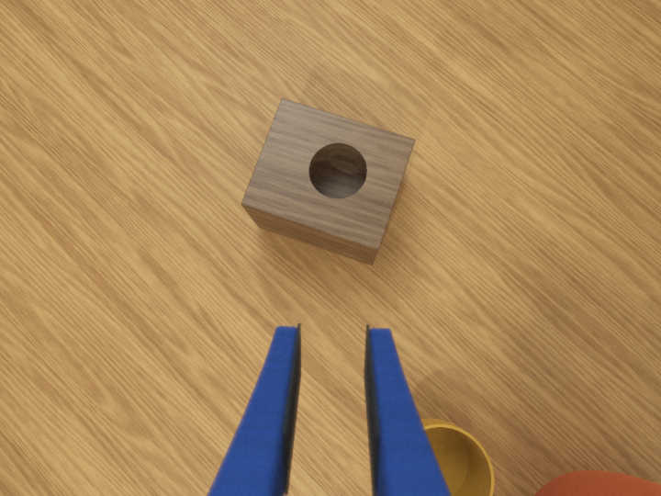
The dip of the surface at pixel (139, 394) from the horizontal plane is 0°.
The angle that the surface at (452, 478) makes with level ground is 0°.
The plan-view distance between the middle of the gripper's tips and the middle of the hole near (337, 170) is 4 inches.
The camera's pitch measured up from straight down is 10°.
